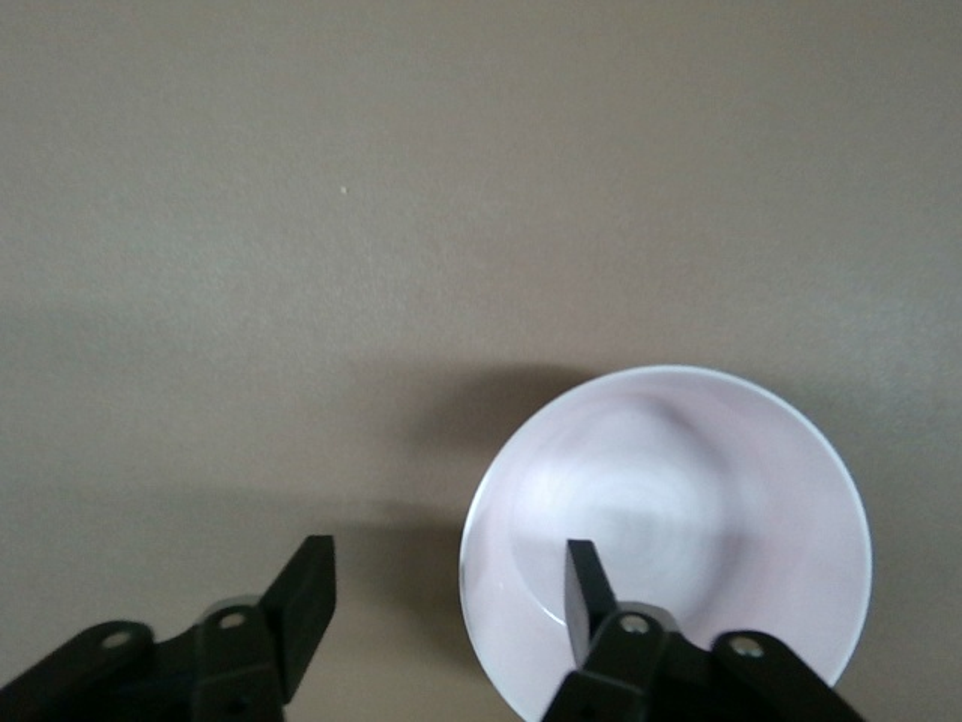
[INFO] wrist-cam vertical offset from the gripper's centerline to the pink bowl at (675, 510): Up 6 millimetres
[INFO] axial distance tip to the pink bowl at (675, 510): 48 millimetres
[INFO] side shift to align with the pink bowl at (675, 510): Right 79 millimetres
